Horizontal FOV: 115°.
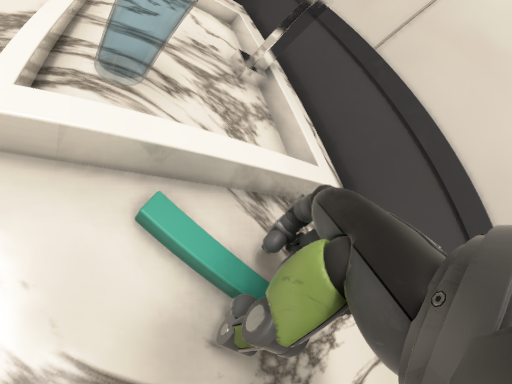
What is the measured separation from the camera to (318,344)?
0.629 ft

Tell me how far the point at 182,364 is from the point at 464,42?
0.53 m

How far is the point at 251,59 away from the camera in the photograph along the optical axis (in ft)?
1.19

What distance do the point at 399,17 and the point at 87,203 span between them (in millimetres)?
548

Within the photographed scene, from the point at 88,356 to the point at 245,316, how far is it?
3.34 inches

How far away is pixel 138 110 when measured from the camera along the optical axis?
197 mm

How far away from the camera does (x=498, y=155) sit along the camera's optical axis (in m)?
0.23

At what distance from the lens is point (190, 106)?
246mm

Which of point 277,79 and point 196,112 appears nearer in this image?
point 196,112

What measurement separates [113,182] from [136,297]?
0.08 metres

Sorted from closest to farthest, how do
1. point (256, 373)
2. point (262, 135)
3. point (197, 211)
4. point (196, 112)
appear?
point (256, 373) < point (197, 211) < point (196, 112) < point (262, 135)

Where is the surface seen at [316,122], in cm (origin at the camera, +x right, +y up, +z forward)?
(12.0, 13.8, 48.5)

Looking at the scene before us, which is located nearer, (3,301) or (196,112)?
(3,301)

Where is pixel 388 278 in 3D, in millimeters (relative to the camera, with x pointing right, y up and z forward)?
(36, -23, 60)

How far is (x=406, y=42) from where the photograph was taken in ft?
1.13

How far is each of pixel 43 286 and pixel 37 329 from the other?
2.3 centimetres

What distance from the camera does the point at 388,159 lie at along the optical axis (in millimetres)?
368

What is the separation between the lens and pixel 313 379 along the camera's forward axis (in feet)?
0.55

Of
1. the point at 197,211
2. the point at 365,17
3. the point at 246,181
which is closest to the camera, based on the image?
the point at 197,211

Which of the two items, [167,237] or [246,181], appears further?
[246,181]

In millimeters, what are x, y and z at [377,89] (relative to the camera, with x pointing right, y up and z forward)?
(213, 179, 389)

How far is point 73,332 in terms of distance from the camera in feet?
0.30

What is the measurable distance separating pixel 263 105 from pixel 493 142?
1.125 feet
